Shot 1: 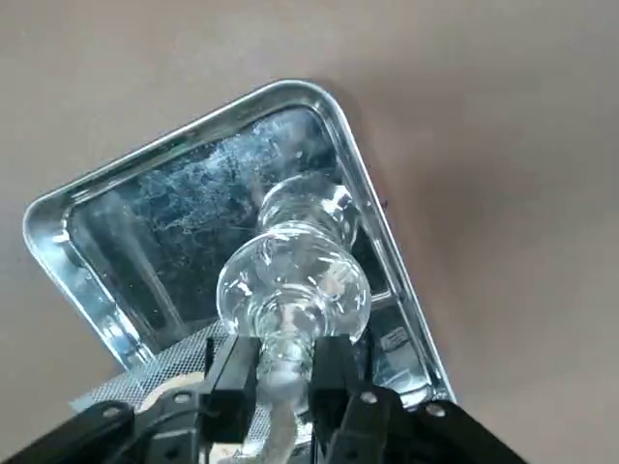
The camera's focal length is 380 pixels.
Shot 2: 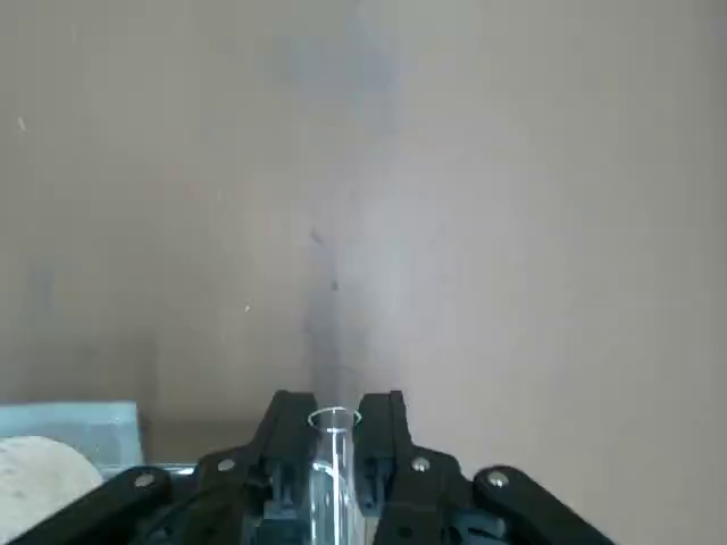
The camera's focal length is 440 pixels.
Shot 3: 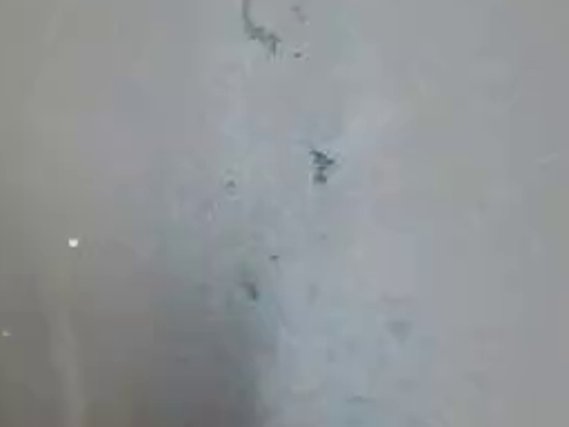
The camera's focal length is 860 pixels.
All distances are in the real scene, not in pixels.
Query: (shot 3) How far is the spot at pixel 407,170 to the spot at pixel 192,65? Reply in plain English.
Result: Going straight from the spot at pixel 407,170 to the spot at pixel 192,65 covers 5.3 cm.
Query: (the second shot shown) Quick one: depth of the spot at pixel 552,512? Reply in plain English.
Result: Looking through the camera, the spot at pixel 552,512 is about 8.2 cm away.
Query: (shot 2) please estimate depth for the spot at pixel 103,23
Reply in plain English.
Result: Relative to the camera, the spot at pixel 103,23 sits at a depth of 30.4 cm.
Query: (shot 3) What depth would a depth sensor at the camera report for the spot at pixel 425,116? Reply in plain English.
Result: The depth of the spot at pixel 425,116 is 19.8 cm.
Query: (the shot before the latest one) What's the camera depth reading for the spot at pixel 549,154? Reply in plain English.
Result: In camera coordinates, the spot at pixel 549,154 has a depth of 30.4 cm.
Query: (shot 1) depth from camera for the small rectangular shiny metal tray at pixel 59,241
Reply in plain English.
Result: The depth of the small rectangular shiny metal tray at pixel 59,241 is 23.6 cm.
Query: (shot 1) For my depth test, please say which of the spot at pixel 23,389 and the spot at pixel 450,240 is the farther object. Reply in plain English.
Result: Given the spot at pixel 23,389 and the spot at pixel 450,240, the farther one from the lens is the spot at pixel 23,389.
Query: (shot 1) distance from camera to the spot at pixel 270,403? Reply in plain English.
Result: Seen from the camera, the spot at pixel 270,403 lies at a depth of 11.5 cm.
